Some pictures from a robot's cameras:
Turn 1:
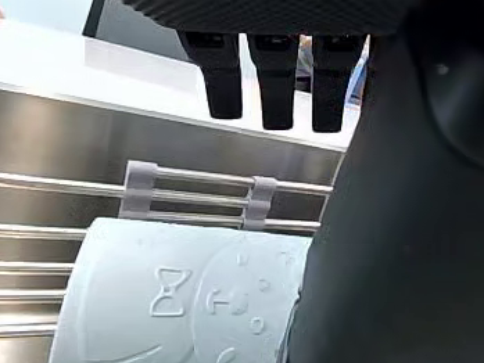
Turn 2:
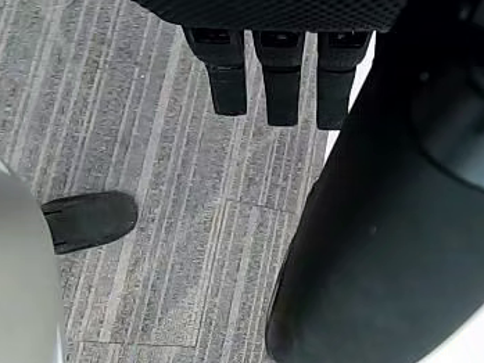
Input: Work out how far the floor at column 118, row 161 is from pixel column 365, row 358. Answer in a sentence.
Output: The estimated distance from pixel column 365, row 358 to the floor at column 118, row 161 is 570 millimetres.
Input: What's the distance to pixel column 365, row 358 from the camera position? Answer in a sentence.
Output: The photo places pixel column 365, row 358 at a depth of 71 millimetres.
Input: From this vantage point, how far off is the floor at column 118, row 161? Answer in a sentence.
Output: The distance between the camera and the floor at column 118, row 161 comes out to 606 millimetres.
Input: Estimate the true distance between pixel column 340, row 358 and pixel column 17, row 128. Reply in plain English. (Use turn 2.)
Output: Straight-line distance, pixel column 340, row 358 to pixel column 17, row 128: 586 millimetres.
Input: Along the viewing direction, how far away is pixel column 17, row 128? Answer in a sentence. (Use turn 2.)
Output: Looking through the camera, pixel column 17, row 128 is about 568 millimetres away.
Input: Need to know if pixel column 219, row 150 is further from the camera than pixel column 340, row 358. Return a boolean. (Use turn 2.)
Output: True
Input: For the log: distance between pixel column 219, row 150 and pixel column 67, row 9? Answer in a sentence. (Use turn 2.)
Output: From pixel column 219, row 150 to pixel column 67, row 9 it is 278 millimetres.
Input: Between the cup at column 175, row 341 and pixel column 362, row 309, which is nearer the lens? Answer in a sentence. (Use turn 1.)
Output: Checking pixel column 362, row 309 against the cup at column 175, row 341, the one with less depth is pixel column 362, row 309.
